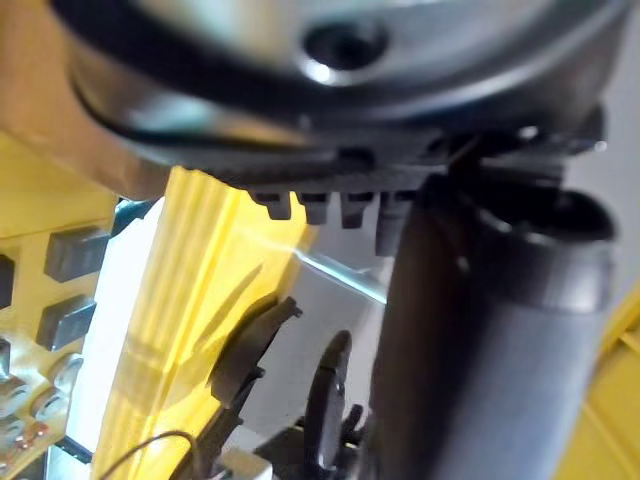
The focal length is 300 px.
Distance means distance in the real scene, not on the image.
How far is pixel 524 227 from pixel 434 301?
0.058 ft

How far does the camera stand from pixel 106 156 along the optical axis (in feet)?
1.475

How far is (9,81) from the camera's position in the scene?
43.3cm

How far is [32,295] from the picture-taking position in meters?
0.741

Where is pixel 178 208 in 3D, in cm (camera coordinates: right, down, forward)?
(-10.7, -3.3, 20.7)

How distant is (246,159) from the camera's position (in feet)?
0.197

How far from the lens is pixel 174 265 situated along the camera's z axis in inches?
8.86

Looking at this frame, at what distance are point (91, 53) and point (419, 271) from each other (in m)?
0.062

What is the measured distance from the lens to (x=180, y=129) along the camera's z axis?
0.054 m

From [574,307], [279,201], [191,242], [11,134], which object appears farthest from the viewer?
[11,134]

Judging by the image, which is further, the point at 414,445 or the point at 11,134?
the point at 11,134

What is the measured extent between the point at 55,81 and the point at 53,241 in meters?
0.493

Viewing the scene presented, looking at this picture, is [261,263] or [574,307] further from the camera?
[261,263]

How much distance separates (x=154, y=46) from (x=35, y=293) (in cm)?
101.4

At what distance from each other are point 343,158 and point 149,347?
27.4cm

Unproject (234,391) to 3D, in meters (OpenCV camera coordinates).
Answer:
(-0.120, 0.164, 0.364)

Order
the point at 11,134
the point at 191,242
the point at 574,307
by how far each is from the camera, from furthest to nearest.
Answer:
the point at 11,134, the point at 191,242, the point at 574,307

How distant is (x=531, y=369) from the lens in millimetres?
44

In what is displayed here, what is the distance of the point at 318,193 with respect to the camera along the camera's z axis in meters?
0.091

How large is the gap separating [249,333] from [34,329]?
0.776m

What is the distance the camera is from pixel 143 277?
0.784 feet

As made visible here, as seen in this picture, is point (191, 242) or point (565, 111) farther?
point (191, 242)

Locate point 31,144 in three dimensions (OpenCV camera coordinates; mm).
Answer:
(-478, -178, 467)
